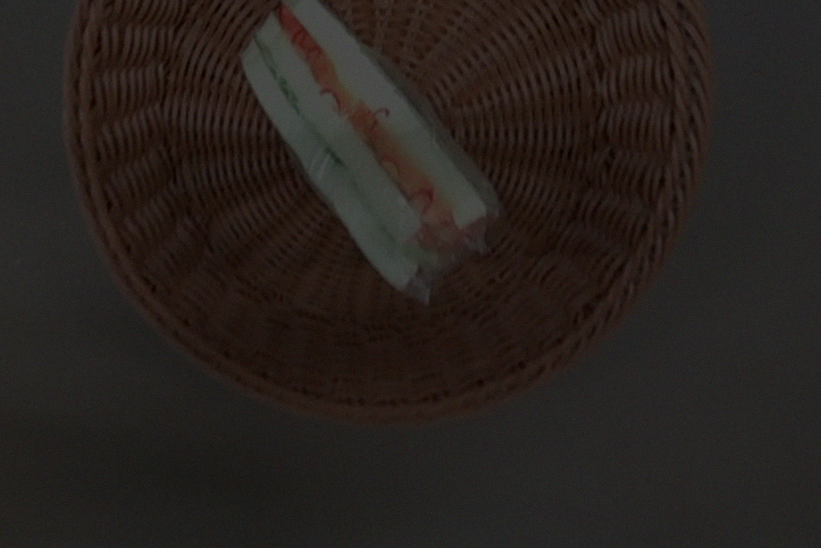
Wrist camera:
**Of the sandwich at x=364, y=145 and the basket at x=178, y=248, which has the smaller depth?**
sandwich

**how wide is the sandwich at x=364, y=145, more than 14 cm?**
Nope.

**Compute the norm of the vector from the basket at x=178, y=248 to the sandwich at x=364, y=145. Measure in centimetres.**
14.1

